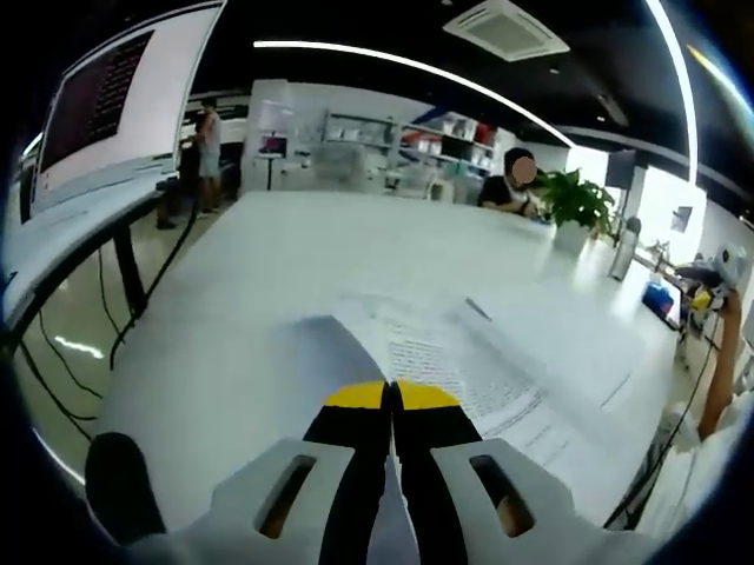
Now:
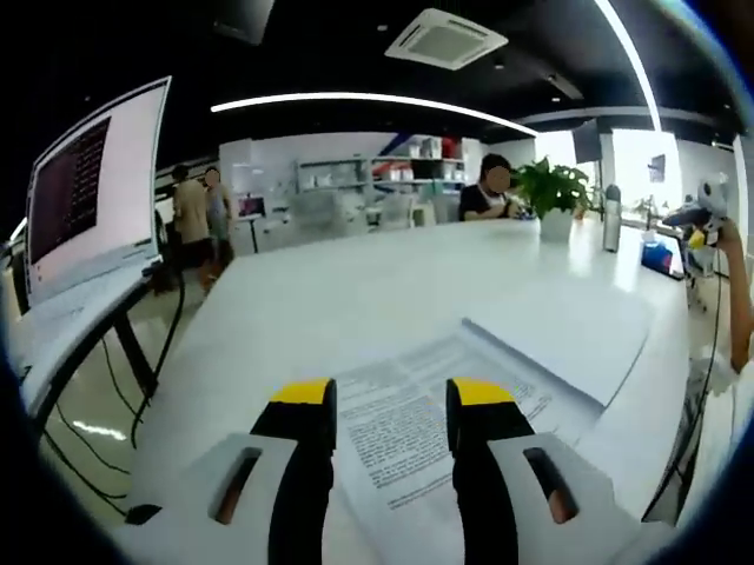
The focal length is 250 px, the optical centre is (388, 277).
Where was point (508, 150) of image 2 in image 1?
[540, 151]
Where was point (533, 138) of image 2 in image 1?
[568, 148]
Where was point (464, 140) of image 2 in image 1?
[500, 130]
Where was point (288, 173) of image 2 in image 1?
[317, 120]
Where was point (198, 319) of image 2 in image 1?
[201, 245]
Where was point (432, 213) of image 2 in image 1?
[451, 192]
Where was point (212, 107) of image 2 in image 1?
[256, 42]
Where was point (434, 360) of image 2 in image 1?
[432, 330]
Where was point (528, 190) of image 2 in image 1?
[552, 195]
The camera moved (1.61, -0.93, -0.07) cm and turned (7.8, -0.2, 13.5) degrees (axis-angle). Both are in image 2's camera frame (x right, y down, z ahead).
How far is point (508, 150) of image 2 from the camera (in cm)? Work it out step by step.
In image 1: (540, 151)
Lens distortion: too large to triangulate
Estimated depth ≈ 551.1 cm
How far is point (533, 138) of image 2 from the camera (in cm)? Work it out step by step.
In image 1: (568, 148)
Lens distortion: too large to triangulate
Estimated depth ≈ 477.2 cm
